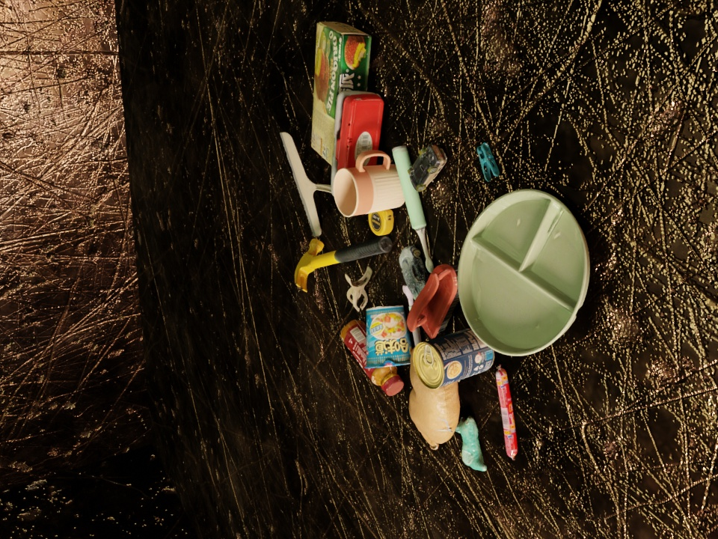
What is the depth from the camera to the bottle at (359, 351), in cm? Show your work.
Opposite edges: (346, 323), (398, 393)
Real size parallel to the image plane ≈ 17.2 cm
Size in the image = √((398 − 346)² + (393 − 323)²) = 87 px
Focal length ≈ 690 px
Depth = focal length × real size / size in the image = 690 × 17.2 / 87 = 136.4 cm
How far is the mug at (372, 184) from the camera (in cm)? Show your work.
Opposite edges: (331, 192), (399, 178)
Real size parallel to the image plane ≈ 12.0 cm
Size in the image = √((399 − 331)² + (192 − 178)²) = 69 px
Depth = focal length × real size / size in the image = 690 × 12.0 / 69 = 120.0 cm
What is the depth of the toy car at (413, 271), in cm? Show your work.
Opposite edges: (404, 247), (422, 289)
Real size parallel to the image plane ≈ 8.1 cm
Size in the image = √((422 − 404)² + (289 − 247)²) = 46 px
Depth = focal length × real size / size in the image = 690 × 8.1 / 46 = 121.5 cm
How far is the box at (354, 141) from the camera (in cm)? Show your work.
Opposite edges: (339, 93), (334, 182)
Real size parallel to the image plane ≈ 16.2 cm
Size in the image = √((339 − 334)² + (182 − 93)²) = 89 px
Depth = focal length × real size / size in the image = 690 × 16.2 / 89 = 125.6 cm
